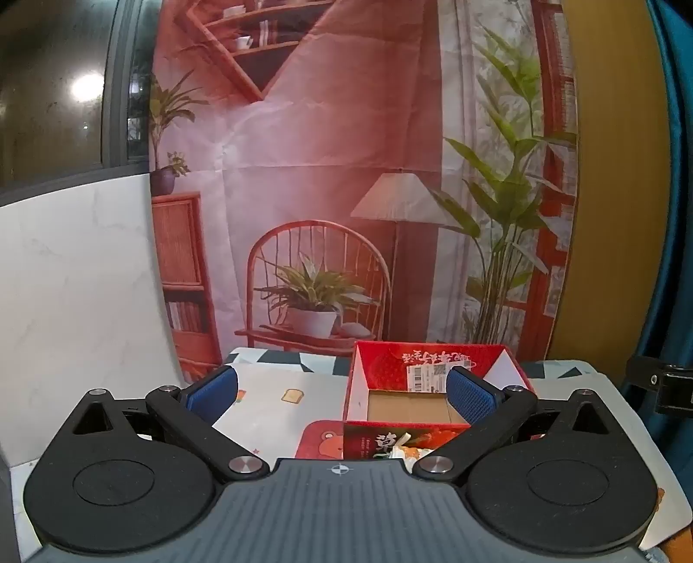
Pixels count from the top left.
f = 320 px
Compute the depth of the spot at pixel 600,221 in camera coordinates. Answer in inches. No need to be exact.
25 in or so.

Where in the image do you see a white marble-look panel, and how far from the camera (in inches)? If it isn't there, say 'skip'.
74,282, 33 in

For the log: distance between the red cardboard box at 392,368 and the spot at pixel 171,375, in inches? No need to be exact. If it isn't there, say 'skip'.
About 41 in.

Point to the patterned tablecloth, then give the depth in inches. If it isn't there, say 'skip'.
277,399, 25 in

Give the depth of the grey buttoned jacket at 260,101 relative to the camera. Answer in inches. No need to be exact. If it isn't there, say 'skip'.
skip

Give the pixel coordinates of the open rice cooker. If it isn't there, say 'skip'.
skip

